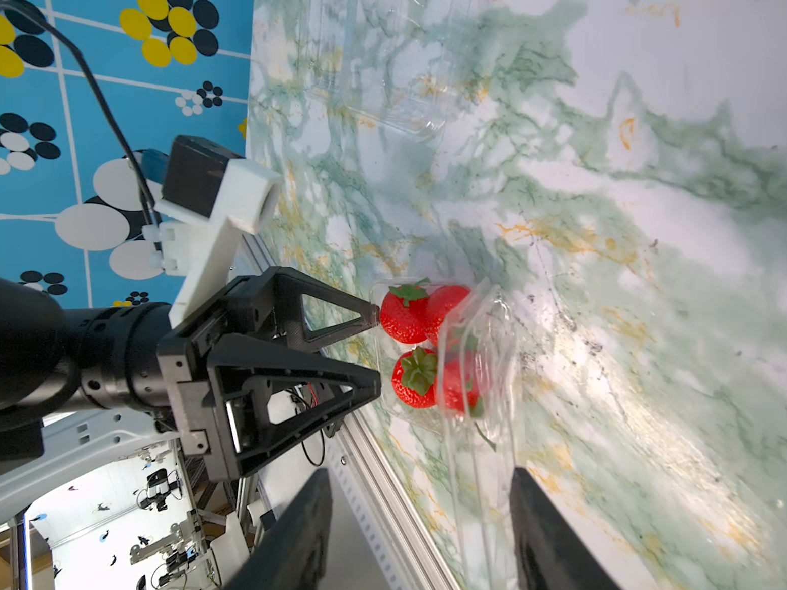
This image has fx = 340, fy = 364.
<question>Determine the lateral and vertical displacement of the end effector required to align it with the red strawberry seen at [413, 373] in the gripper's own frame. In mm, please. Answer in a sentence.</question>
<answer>Move the gripper 1 millimetre to the right and 47 millimetres down.</answer>
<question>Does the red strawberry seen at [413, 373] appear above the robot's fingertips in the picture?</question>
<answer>Yes.</answer>
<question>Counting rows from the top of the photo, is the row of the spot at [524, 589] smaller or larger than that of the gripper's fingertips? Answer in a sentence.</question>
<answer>The row number is larger for the spot at [524, 589].</answer>
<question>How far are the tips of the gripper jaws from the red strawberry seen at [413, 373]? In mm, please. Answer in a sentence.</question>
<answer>The gap between the jaw tips and the red strawberry seen at [413, 373] is about 116 millimetres.</answer>
